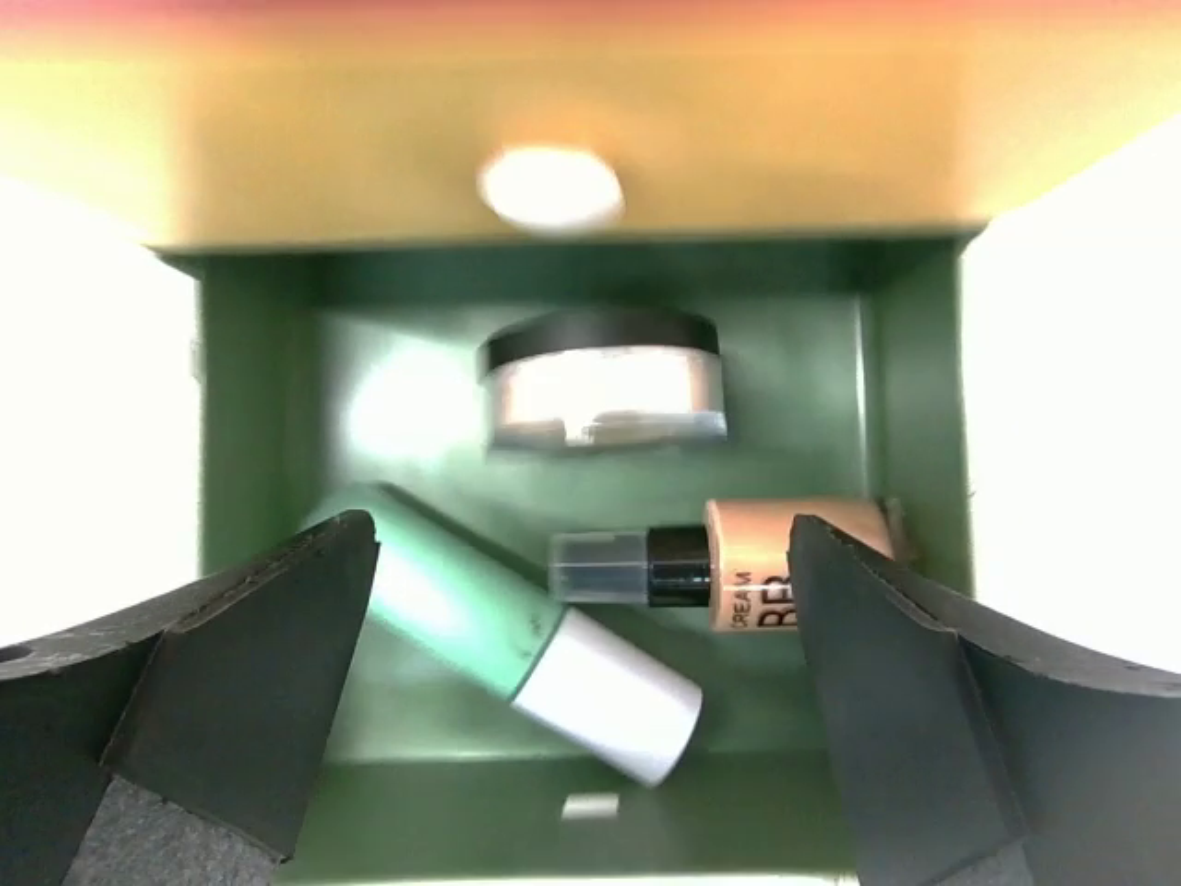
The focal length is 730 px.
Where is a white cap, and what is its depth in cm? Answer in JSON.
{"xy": [596, 691], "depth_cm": 19.1}
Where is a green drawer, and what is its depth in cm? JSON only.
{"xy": [342, 351], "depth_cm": 22.2}
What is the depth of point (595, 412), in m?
0.170
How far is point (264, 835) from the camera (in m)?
0.103
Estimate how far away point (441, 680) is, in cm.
22.1
